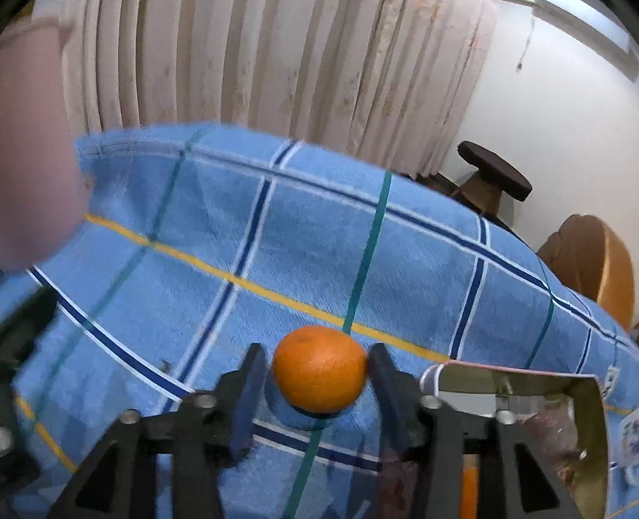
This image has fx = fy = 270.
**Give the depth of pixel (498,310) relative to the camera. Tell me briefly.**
Estimated at 15.5 cm.

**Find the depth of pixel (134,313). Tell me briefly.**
13.6 cm, roughly.

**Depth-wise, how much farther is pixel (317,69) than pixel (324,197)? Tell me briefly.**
69.7 cm.

